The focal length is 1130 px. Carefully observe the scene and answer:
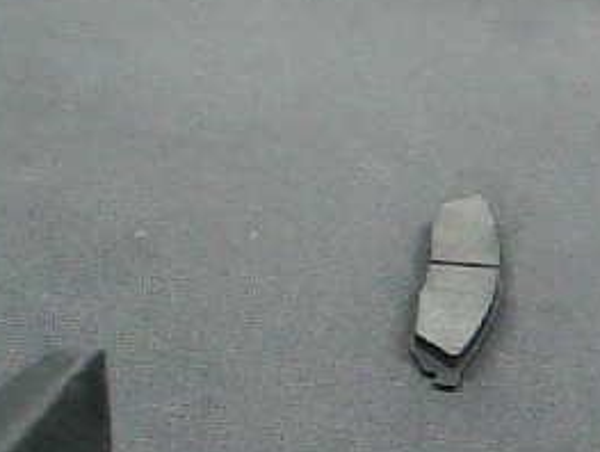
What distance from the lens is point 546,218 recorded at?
55.7cm

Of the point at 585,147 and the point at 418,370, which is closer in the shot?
the point at 418,370

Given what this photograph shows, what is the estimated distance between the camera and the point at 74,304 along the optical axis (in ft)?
1.602

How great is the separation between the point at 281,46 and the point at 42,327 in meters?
0.262

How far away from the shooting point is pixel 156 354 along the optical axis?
0.467 metres

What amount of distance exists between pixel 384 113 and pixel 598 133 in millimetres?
119

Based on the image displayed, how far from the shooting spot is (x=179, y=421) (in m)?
0.443

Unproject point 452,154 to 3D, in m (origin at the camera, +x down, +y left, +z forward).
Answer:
(-0.038, -0.081, 0.597)

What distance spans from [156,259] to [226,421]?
9.4cm

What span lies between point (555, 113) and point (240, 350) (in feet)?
0.824

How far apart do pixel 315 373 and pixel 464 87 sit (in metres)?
0.246

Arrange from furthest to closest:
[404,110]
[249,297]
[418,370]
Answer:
[404,110]
[249,297]
[418,370]

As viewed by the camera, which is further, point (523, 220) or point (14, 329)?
point (523, 220)

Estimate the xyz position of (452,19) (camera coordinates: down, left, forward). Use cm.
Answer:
(-12.8, -9.5, 69.0)

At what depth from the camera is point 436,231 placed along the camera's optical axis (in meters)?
0.553

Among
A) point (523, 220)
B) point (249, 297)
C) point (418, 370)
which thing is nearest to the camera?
point (418, 370)

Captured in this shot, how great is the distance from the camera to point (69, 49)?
0.689 meters

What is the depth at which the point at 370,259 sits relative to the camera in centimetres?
48.7

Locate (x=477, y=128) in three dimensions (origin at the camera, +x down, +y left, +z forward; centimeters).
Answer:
(-5.3, -9.7, 61.1)

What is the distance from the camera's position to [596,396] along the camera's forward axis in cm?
47.9

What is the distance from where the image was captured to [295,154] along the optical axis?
60.4cm

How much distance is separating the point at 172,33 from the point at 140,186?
0.133 m

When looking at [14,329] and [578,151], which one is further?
[578,151]
